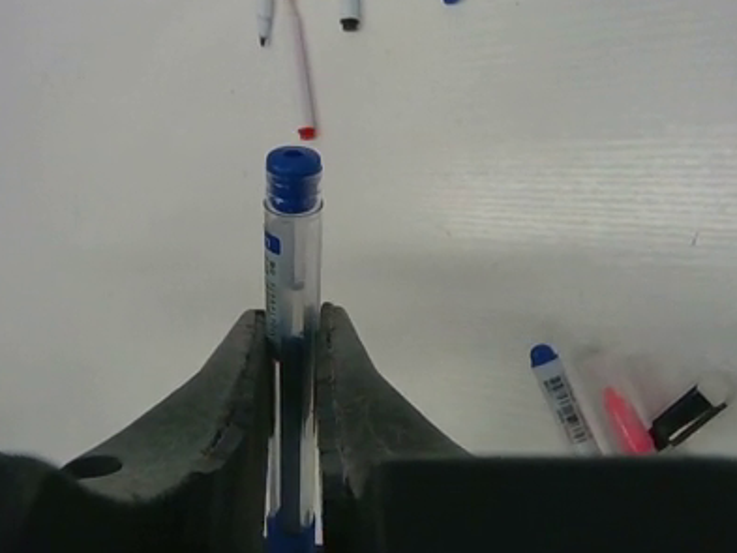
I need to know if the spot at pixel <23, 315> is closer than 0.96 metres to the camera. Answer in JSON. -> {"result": true}
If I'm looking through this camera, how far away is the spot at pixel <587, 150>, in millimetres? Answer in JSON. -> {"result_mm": 312}
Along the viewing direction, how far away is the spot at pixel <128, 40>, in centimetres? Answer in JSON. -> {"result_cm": 51.0}
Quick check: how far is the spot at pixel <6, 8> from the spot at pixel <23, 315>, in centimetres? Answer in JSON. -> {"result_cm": 27.2}
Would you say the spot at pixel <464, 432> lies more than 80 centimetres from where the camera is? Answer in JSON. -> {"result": false}
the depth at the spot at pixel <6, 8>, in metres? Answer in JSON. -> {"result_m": 0.620}
